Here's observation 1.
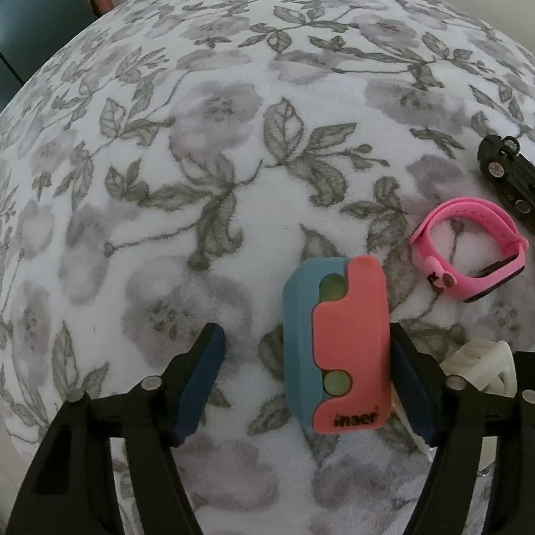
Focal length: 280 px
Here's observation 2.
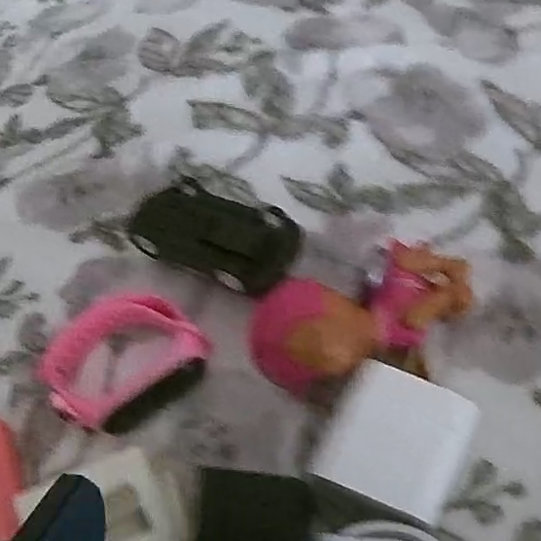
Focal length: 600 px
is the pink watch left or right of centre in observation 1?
right
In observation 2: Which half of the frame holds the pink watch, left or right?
left
